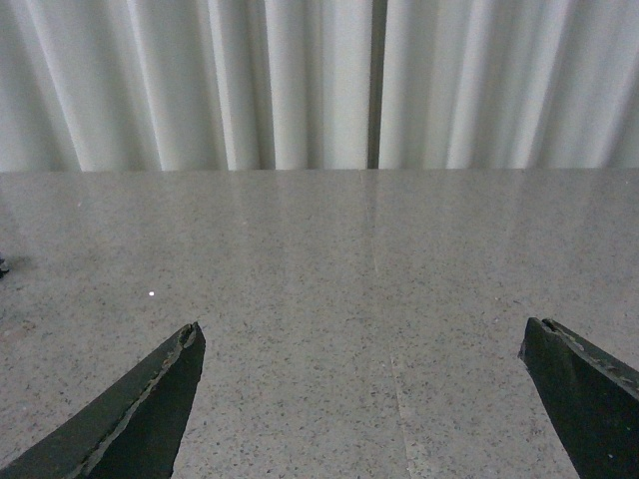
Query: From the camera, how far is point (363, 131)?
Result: 67.5 centimetres.
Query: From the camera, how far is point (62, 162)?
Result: 74.0 centimetres.
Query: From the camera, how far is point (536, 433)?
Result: 25.4 centimetres.
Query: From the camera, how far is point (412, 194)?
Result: 59.3 centimetres.
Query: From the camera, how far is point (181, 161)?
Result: 71.2 centimetres.
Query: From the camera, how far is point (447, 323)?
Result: 34.6 centimetres.
